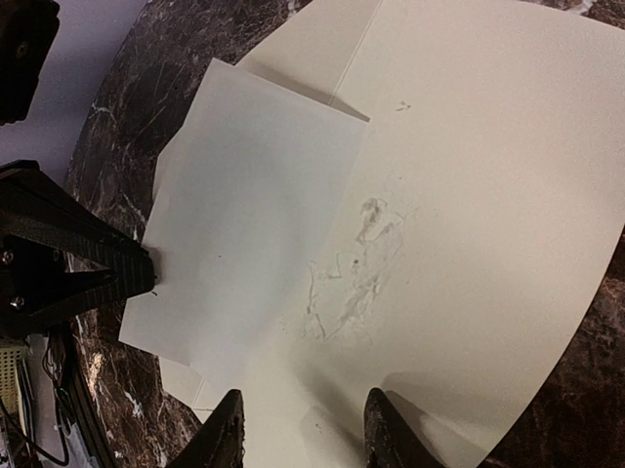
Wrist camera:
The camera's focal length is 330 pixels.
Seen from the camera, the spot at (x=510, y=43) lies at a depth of 83 mm.
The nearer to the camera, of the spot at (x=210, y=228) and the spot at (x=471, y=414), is the spot at (x=471, y=414).
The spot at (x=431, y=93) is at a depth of 99 mm.
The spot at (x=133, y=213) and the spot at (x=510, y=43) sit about 237 mm from each other.
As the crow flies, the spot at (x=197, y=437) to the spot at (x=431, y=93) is 121 mm.
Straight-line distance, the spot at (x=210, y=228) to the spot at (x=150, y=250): 27 mm.
